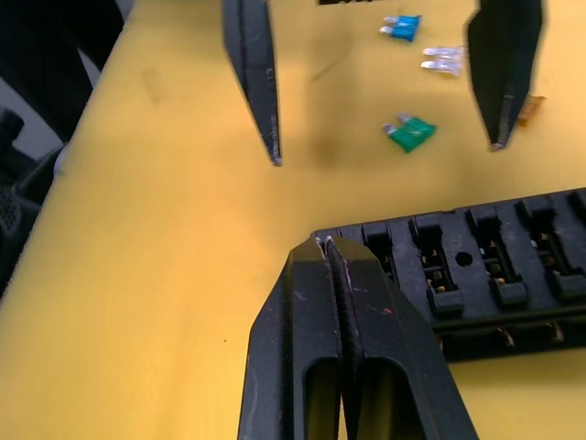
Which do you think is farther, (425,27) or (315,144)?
(425,27)

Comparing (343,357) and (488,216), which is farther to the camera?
(488,216)

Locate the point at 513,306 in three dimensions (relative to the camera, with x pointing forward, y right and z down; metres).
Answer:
(0.104, 0.066, 0.026)

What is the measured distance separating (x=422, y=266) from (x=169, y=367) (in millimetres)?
89

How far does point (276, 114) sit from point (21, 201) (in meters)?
0.269

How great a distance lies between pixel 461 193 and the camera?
0.146 metres

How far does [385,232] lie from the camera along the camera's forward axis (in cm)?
12.3

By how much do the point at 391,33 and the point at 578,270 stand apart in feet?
0.500

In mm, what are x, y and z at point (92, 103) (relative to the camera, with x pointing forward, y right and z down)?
(179, -99, -59)

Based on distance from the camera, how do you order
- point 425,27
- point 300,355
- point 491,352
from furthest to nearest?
point 425,27, point 491,352, point 300,355

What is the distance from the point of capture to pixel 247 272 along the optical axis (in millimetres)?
132

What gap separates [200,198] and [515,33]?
126 millimetres

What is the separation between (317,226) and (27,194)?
278 millimetres

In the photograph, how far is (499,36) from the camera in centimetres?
11.7

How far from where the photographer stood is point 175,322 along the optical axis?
0.407 feet

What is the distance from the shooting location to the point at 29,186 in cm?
30.7

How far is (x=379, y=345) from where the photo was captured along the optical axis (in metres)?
0.060

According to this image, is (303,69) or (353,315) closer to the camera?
(353,315)

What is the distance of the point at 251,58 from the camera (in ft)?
0.362

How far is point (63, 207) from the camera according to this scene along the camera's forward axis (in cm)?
14.9

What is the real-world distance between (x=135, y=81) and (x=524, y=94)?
17.4cm

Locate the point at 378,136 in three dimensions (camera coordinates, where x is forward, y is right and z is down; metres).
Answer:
(0.162, 0.040, -0.038)

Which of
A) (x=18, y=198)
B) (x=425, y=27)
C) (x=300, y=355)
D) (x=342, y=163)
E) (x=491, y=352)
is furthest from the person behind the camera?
(x=18, y=198)
